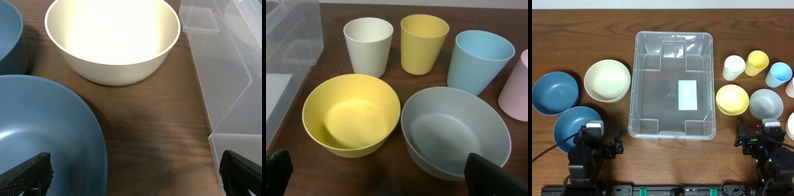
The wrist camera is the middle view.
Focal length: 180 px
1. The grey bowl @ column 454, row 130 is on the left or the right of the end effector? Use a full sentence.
With the gripper as reference, the grey bowl @ column 454, row 130 sits to the right.
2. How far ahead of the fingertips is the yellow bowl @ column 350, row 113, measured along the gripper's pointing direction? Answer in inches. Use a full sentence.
The forward offset of the yellow bowl @ column 350, row 113 from the gripper's fingertips along the approach axis is 6.6 in.
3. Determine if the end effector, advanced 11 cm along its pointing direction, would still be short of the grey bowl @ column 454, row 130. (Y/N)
Y
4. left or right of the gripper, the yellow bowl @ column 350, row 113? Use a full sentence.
To grasp the yellow bowl @ column 350, row 113, the jaws have to slide left.
